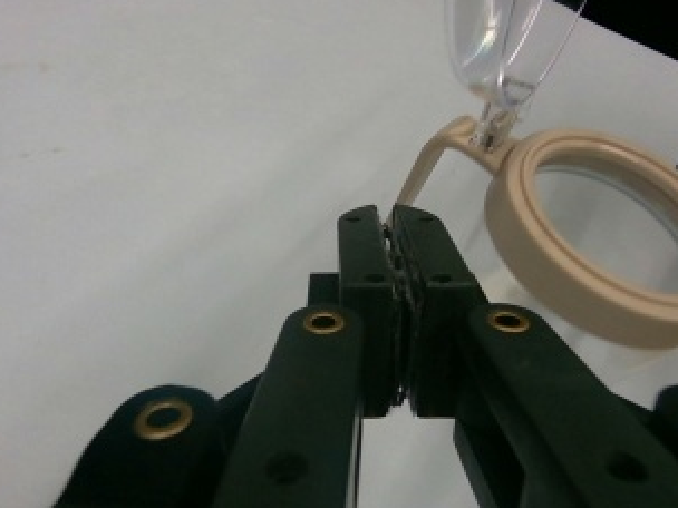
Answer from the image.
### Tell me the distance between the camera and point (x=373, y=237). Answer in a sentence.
Point (x=373, y=237) sits about 10.3 cm away.

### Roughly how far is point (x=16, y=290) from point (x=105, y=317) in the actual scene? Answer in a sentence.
That's roughly 3.7 cm.

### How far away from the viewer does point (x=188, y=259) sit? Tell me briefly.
21.7 cm.

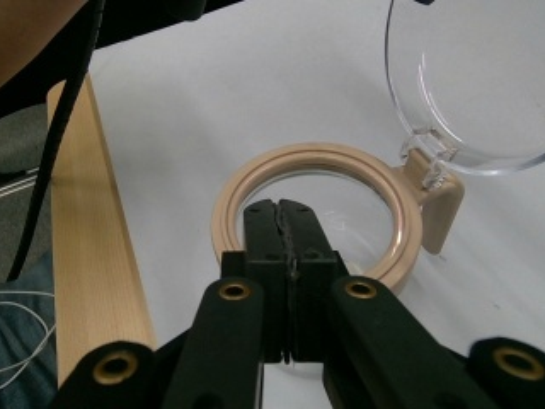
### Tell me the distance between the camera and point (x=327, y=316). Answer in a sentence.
Point (x=327, y=316) sits about 7.2 cm away.

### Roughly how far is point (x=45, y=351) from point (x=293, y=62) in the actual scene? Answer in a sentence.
That's roughly 33.3 cm.

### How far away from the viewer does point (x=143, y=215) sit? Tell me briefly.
26.5 cm.

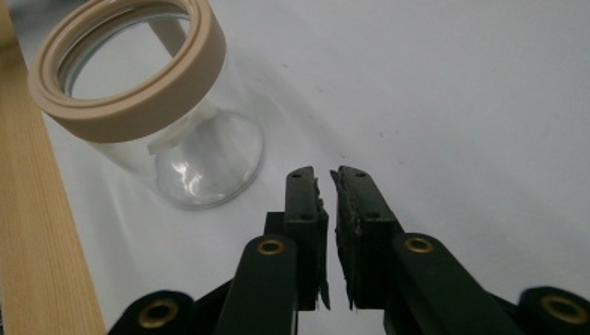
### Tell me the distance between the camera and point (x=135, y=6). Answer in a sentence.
Point (x=135, y=6) sits about 16.5 cm away.

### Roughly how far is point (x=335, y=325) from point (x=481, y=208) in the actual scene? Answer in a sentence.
That's roughly 9.6 cm.

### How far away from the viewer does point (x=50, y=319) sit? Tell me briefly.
19.1 cm.

